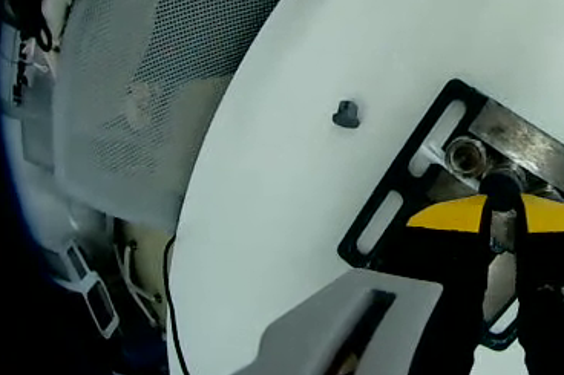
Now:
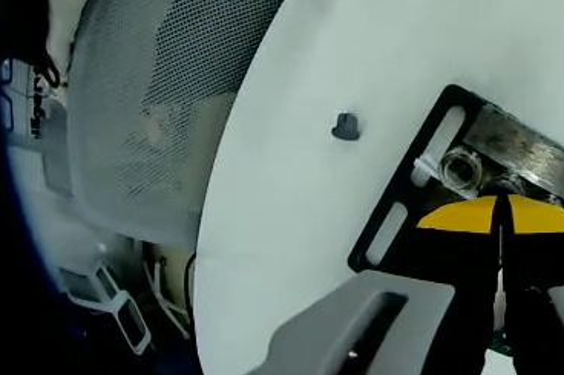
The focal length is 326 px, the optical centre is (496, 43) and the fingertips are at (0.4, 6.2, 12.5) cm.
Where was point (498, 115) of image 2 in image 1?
[501, 109]
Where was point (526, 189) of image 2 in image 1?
[527, 178]
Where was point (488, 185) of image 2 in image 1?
[490, 174]
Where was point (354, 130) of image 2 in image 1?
[354, 118]
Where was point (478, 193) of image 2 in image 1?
[480, 183]
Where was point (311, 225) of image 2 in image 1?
[302, 212]
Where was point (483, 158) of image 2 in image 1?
[487, 147]
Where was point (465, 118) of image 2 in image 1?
[465, 112]
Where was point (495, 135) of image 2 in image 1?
[498, 126]
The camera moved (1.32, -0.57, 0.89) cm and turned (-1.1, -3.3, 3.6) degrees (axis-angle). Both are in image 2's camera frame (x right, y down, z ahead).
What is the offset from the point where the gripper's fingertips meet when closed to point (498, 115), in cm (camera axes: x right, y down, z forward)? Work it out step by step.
Match in image 1: (501, 109)
Lens distortion: small
With the camera's turn undone = (501, 109) rotated by (1.1, 3.3, -3.6) degrees = (524, 102)
Shift in x = 524 - 498 = 26 px
Pixels from centre = 524 - 496 = 28 px
Depth = (focal length × move right - pixels from centre × move ahead) / shift = (326 × 1.32 - 28 × 0.89) / 26 = (430.32 - 24.92) / 26 = 405.4 / 26 = 15.6 cm
Right of the camera = (x - centre x) × depth / focal length = (498 - 496) × 15.6 / 326 = 0.1 cm
Down from the camera = (y - centre y) × depth / focal length = (115 - 43) × 15.6 / 326 = 3.4 cm
Offset = (right, down, depth) - fingertips = (0.1, 3.4, 15.6) - (0.4, 6.2, 12.5) = (-0.3, -2.8, 3.1) cm
Would closing now pinch that exact spot? no
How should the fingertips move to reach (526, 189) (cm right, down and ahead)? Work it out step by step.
Match in image 1: (527, 178)
Lens distortion: large, but it has little effect on this depth
With the camera's turn undone = (527, 178) rotated by (1.1, 3.3, -3.6) degrees = (554, 169)
Shift in x = 554 - 526 = 28 px
Pixels from centre = 554 - 496 = 58 px
Depth = (focal length × move right - pixels from centre × move ahead) / shift = (326 × 1.32 - 58 × 0.89) / 28 = (430.32 - 51.62) / 28 = 378.7 / 28 = 13.5 cm
Right of the camera ≈ 1.3 cm
Down from the camera ≈ 6.5 cm
Offset = (right, down, depth) - fingertips = (1.3, 6.5, 13.5) - (0.4, 6.2, 12.5) = (0.9, 0.3, 1.0) cm
Would closing now pinch that exact spot? maybe
